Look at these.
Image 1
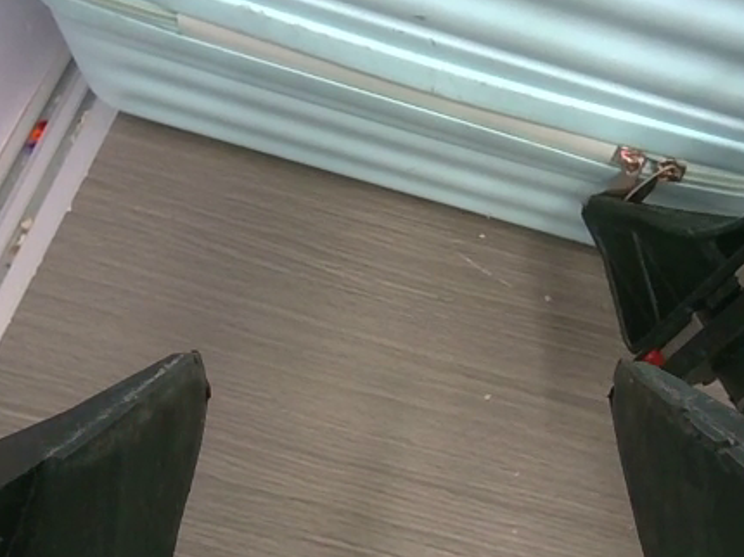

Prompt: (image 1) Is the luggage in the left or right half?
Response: right

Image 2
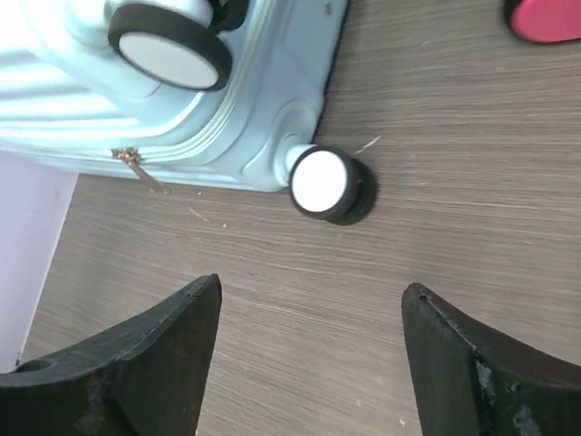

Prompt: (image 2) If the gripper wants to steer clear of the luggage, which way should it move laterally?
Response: right

